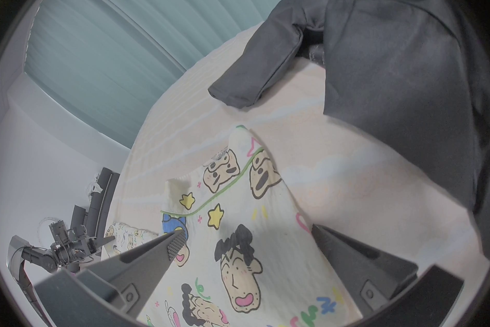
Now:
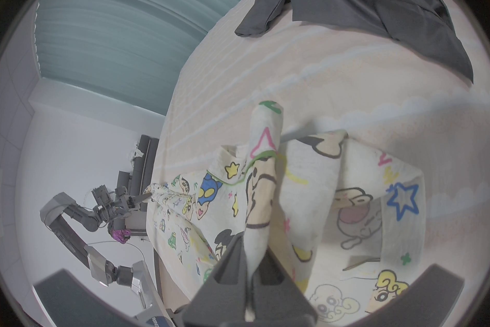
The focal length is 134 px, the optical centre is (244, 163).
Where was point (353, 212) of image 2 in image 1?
moved
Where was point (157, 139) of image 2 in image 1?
[118, 174]
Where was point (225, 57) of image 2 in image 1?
[190, 124]
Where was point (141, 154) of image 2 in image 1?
[100, 190]
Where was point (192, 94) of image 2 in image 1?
[148, 160]
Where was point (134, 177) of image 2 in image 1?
[90, 215]
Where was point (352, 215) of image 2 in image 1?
moved
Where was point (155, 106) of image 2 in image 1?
[121, 137]
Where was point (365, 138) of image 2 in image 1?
moved
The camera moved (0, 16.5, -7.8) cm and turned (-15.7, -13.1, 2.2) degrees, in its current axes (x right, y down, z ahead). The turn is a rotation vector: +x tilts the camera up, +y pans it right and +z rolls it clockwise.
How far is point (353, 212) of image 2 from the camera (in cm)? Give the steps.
Same point in image 1: it moved, so can't triangulate
Estimated depth: about 7.8 cm
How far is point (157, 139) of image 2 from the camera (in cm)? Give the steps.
Same point in image 1: (118, 174)
Lens distortion: too large to triangulate
Estimated depth: about 199.2 cm
